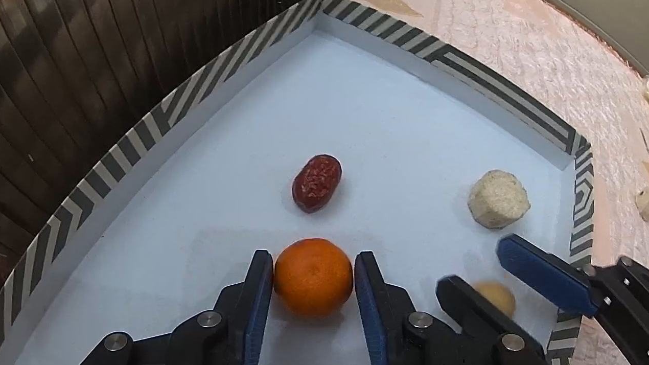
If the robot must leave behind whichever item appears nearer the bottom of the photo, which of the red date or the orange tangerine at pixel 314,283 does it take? the red date
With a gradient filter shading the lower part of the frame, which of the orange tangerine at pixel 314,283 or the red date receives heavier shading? the orange tangerine
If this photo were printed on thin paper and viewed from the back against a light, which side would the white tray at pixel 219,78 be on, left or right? right
